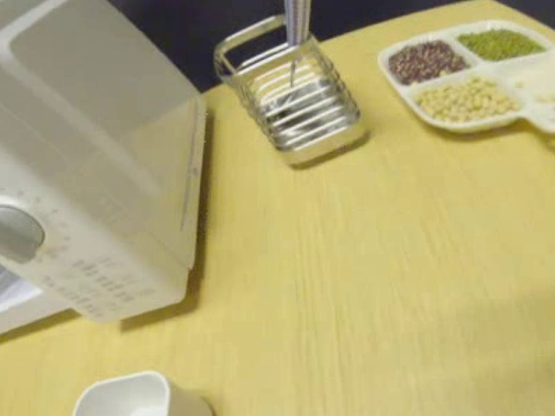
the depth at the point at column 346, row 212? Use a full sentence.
In this image, the depth of the point at column 346, row 212 is roughly 303 mm.
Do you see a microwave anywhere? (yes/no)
Yes.
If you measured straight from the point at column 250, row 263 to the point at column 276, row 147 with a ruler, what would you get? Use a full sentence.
A straight line from the point at column 250, row 263 to the point at column 276, row 147 would be 114 mm long.
